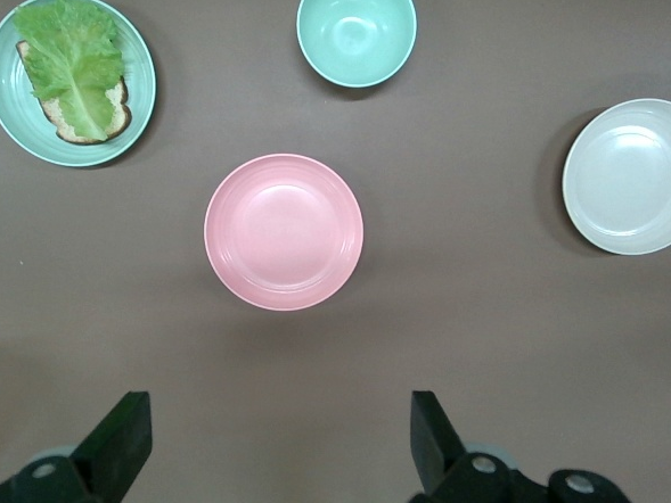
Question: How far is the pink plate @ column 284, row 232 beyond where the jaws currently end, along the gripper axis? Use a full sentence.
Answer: Looking down the gripper's axis, the fingertips are behind the pink plate @ column 284, row 232 by 41.1 centimetres.

